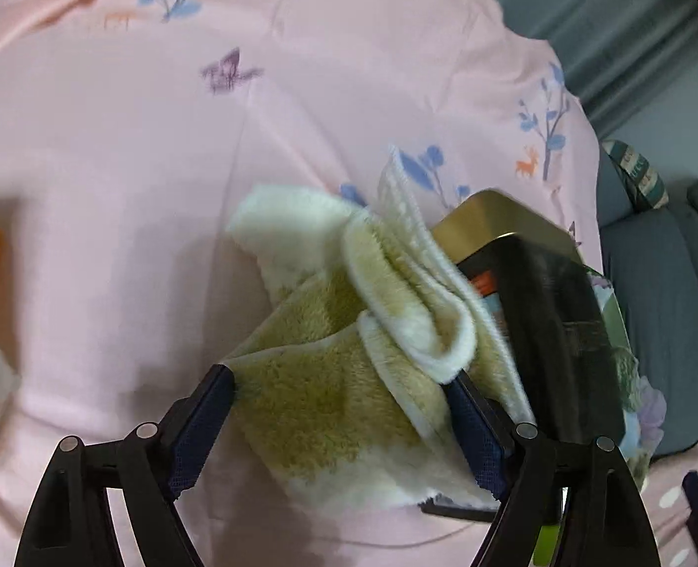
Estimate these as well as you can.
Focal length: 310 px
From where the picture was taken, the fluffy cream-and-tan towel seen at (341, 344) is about 115 mm away.
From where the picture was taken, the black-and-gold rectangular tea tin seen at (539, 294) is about 104 mm away.
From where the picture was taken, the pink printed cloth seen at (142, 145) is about 144 mm away.
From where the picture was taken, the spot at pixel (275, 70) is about 236 mm away.
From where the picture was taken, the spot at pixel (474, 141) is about 374 mm away.
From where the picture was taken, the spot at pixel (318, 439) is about 102 mm away.
